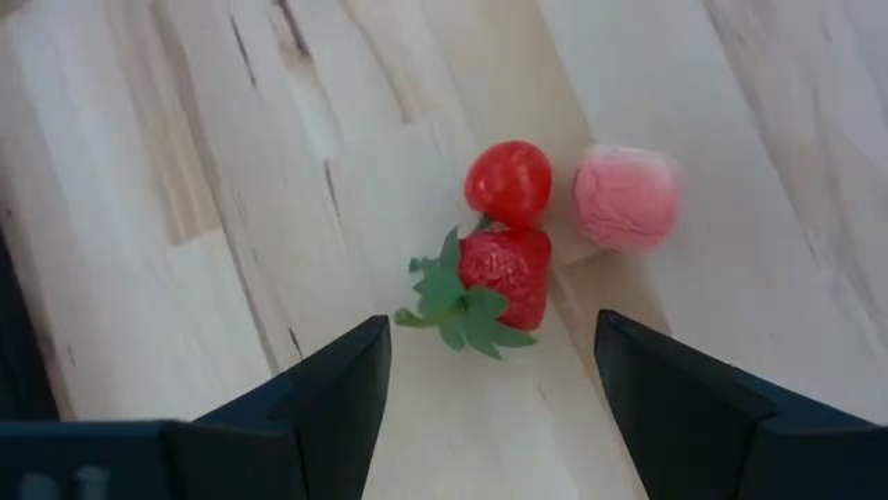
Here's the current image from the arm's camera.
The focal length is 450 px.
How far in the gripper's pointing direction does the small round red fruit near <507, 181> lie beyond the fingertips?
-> 0.9 inches
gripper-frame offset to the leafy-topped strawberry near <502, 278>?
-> right by 0.2 inches, up by 0.4 inches, forward by 0.4 inches
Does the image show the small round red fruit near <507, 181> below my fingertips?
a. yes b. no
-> b
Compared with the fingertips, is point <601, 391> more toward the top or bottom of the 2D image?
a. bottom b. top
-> a
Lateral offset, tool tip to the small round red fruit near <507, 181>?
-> right by 0.2 inches
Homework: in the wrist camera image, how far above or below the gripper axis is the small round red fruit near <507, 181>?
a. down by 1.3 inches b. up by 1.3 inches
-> b
